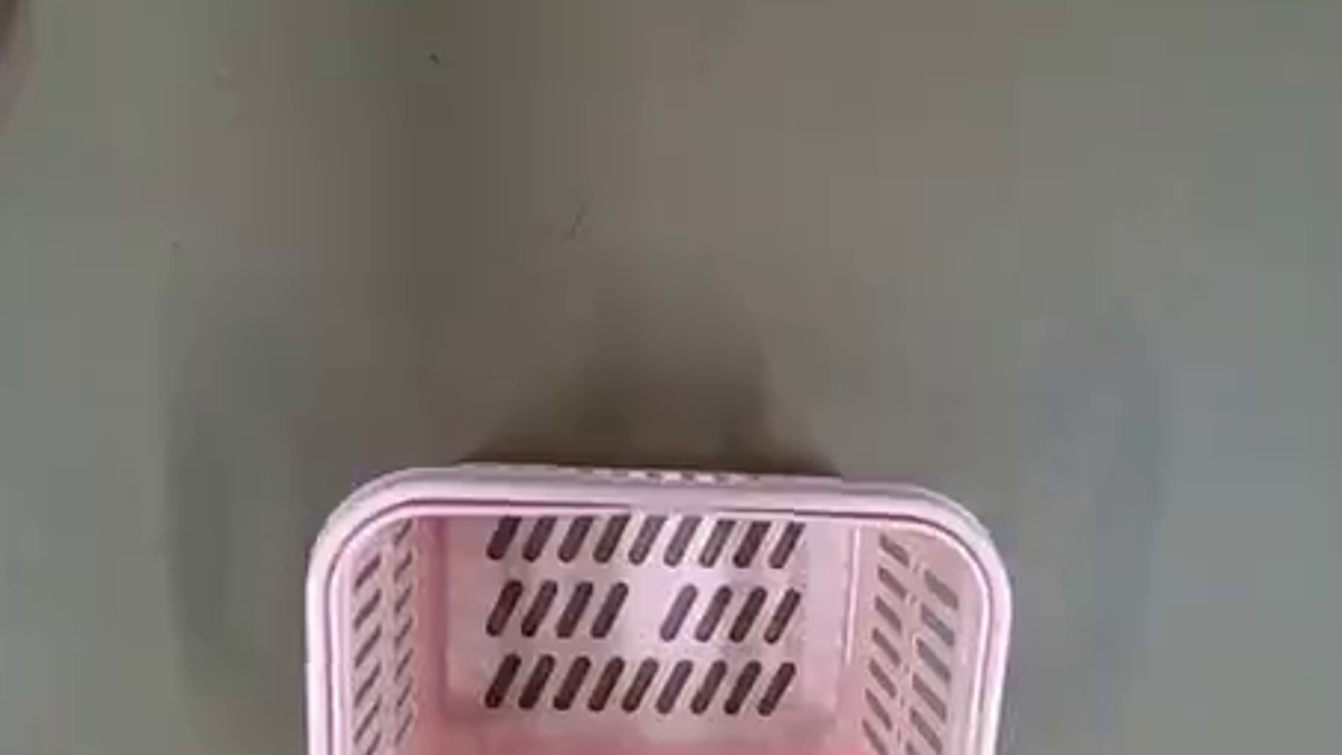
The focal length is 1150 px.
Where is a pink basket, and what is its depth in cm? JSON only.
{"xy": [635, 712], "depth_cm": 61.5}
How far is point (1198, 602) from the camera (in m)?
0.613
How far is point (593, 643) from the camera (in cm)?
60.6
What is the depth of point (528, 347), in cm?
57.2
